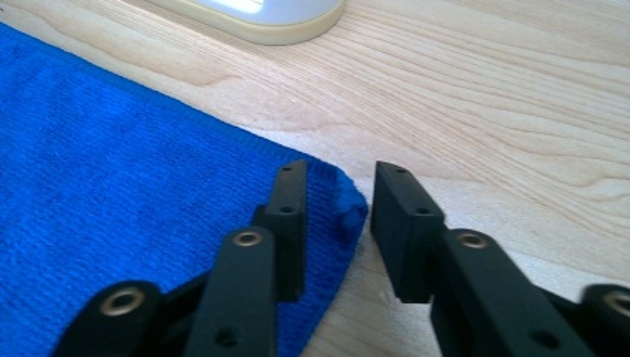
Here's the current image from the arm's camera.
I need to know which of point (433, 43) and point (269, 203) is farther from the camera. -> It would be point (433, 43).
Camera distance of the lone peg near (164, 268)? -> No lone peg in view, so I can't say.
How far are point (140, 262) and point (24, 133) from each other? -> About 3.1 inches, straight-line.
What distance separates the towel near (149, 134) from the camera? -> Its depth is about 5.0 inches.
